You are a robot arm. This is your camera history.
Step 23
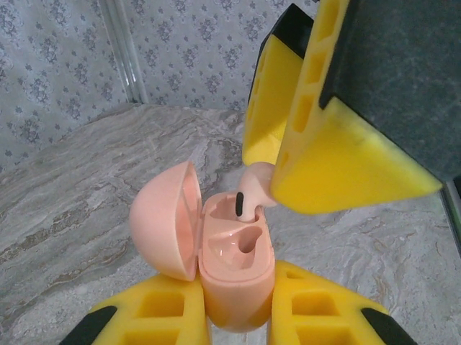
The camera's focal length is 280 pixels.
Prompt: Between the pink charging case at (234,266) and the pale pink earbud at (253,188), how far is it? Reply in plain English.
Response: The direct distance between the pale pink earbud at (253,188) and the pink charging case at (234,266) works out to 2.5 cm.

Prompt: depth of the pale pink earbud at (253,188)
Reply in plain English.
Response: The depth of the pale pink earbud at (253,188) is 8.8 cm.

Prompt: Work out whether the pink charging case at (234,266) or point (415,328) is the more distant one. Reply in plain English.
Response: Between the pink charging case at (234,266) and point (415,328), the one lying at greater depth is point (415,328).

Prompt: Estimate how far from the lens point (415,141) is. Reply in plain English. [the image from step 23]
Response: The camera sees point (415,141) at a depth of 6.1 cm.

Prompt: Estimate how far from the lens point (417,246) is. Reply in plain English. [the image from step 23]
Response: Point (417,246) has a depth from the camera of 31.3 cm.

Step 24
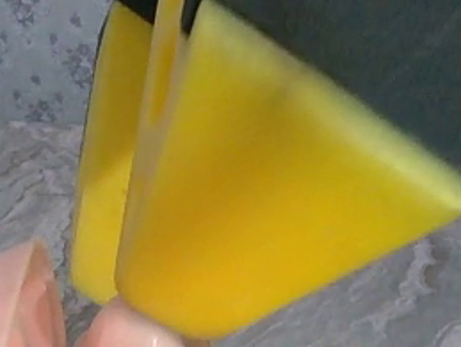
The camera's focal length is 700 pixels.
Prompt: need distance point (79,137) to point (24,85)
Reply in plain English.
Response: From point (79,137) to point (24,85) it is 16.6 cm.

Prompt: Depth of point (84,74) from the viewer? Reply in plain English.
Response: The camera sees point (84,74) at a depth of 76.1 cm.

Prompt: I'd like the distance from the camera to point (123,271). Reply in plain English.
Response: The camera is separated from point (123,271) by 8.6 cm.

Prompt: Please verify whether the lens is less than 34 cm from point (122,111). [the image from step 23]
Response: no

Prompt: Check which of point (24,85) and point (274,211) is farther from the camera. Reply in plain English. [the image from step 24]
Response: Of point (24,85) and point (274,211), the one sitting further away is point (24,85).

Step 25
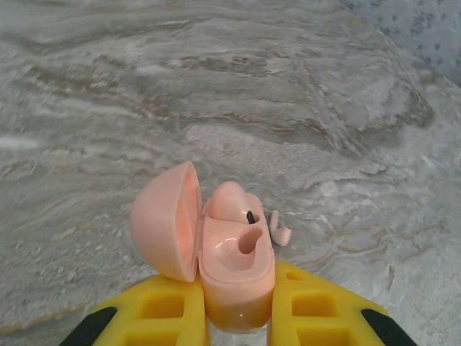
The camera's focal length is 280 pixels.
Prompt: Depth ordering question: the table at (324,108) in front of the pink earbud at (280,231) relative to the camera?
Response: no

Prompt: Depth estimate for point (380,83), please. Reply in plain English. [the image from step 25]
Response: Relative to the camera, point (380,83) sits at a depth of 44.7 cm.

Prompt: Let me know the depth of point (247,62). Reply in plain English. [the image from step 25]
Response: Point (247,62) appears at a camera distance of 37.6 cm.

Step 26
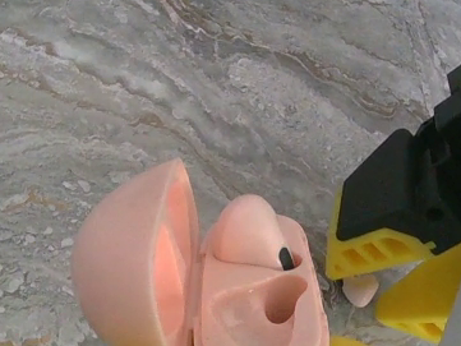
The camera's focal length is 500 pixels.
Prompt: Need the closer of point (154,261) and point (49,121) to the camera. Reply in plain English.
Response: Of point (154,261) and point (49,121), the one in front from the camera's view is point (154,261).

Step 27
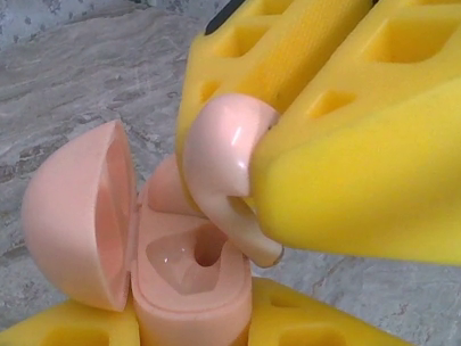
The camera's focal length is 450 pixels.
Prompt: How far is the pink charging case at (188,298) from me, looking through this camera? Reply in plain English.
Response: From the lens, the pink charging case at (188,298) is about 7.0 cm away.

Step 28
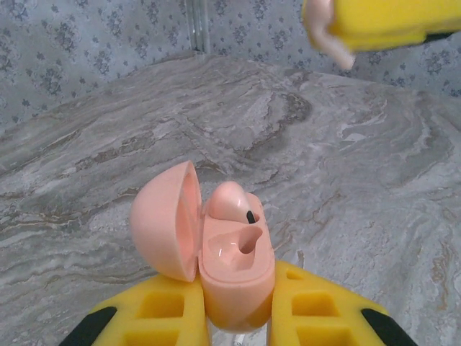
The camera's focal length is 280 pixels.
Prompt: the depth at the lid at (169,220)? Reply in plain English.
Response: The estimated depth of the lid at (169,220) from the camera is 6.7 cm.

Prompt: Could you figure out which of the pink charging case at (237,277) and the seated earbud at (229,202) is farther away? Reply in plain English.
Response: Between the pink charging case at (237,277) and the seated earbud at (229,202), the one lying at greater depth is the seated earbud.

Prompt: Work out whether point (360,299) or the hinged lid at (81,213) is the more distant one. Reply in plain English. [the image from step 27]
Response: Of point (360,299) and the hinged lid at (81,213), the one sitting further away is point (360,299).

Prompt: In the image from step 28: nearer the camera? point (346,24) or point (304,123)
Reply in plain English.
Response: Of point (346,24) and point (304,123), the lower depth value goes to point (346,24).

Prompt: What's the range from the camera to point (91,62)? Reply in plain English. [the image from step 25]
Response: The z-distance from the camera to point (91,62) is 29.6 cm.

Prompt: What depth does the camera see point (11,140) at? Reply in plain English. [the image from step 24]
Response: The camera sees point (11,140) at a depth of 66.4 cm.

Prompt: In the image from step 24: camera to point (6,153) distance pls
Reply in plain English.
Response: In camera coordinates, point (6,153) has a depth of 63.5 cm.

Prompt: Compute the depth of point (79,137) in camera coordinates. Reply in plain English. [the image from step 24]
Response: Point (79,137) lies at roughly 66.2 cm from the camera.

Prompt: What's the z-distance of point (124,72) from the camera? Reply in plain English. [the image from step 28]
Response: Along the camera's viewing axis, point (124,72) is 65.5 cm out.

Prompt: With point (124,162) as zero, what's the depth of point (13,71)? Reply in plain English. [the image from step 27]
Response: The depth offset of point (13,71) relative to point (124,162) is 44.8 cm.

